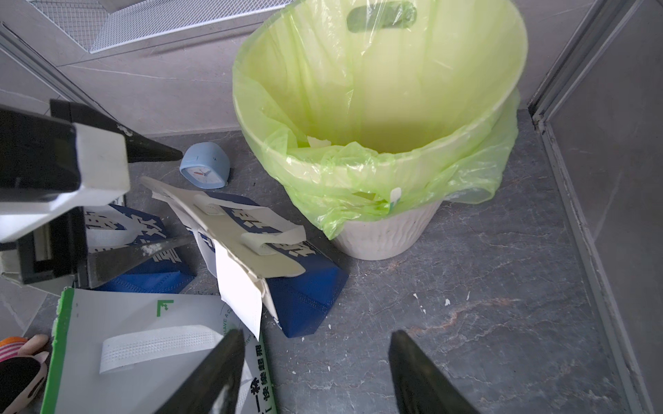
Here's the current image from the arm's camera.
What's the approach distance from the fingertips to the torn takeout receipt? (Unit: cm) 10.2 cm.
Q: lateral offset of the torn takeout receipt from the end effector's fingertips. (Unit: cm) Left by 7.2 cm.
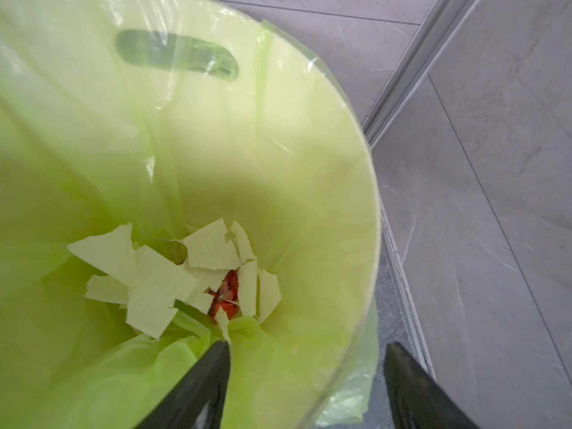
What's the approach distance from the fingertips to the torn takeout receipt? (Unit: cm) 13.7 cm.
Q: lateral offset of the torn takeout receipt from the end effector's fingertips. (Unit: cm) Left by 17.9 cm.
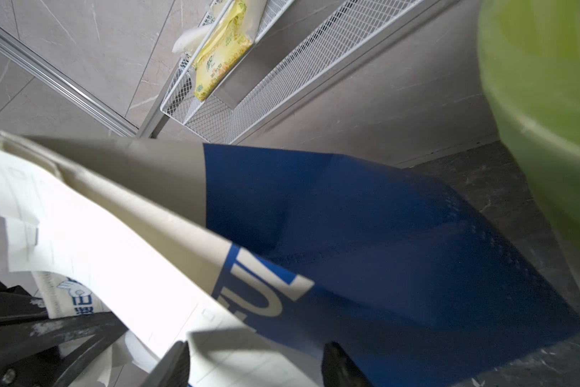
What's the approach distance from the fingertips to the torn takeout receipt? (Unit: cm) 2.2 cm.
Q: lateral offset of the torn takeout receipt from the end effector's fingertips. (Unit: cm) Left by 8.0 cm.
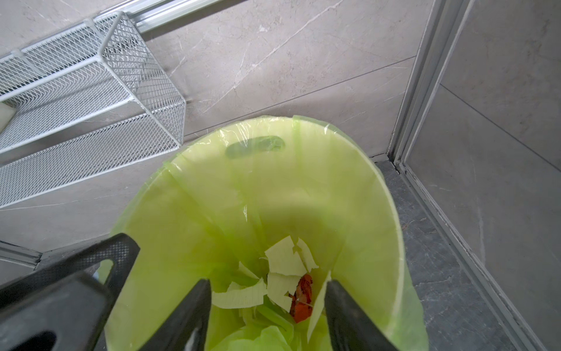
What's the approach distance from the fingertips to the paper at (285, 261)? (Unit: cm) 18.8 cm.
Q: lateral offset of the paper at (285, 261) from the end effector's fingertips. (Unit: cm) Right by 2.4 cm.
